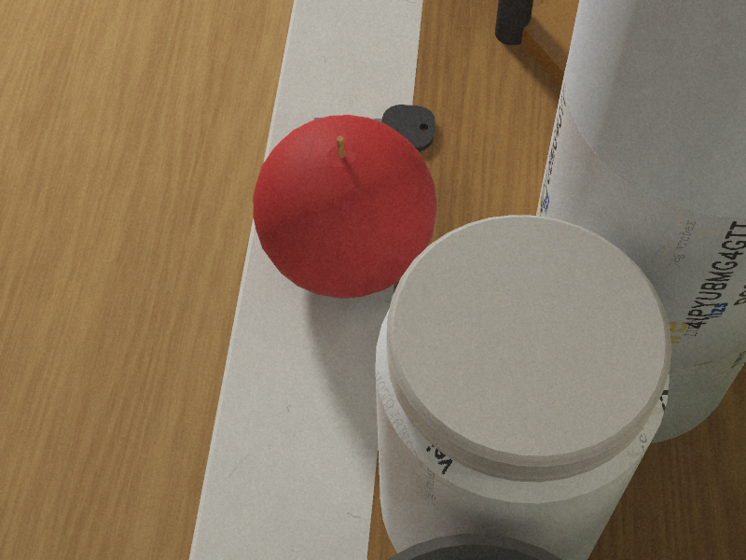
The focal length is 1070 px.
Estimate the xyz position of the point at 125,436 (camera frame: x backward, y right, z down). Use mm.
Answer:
(-1106, -256, 162)

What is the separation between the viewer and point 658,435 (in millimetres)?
404

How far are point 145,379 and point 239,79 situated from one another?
0.423 metres

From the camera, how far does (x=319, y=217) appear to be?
39.4cm

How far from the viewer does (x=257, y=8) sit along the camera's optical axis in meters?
1.412

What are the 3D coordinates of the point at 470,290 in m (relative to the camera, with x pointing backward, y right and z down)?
(-0.289, 0.026, 0.003)

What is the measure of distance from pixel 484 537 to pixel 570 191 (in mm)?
103

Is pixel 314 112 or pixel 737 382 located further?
pixel 314 112

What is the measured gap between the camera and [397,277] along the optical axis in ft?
1.372

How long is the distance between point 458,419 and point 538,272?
0.049 meters

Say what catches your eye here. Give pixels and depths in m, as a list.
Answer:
- jar [517,385]: 0.274 m

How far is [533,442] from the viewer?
26.6cm

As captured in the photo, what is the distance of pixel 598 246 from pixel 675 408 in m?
0.113

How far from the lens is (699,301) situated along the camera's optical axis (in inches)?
12.38

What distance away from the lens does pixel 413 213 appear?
1.324ft

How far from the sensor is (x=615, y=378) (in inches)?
10.82

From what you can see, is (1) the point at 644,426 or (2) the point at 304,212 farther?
(2) the point at 304,212

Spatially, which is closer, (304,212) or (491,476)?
(491,476)
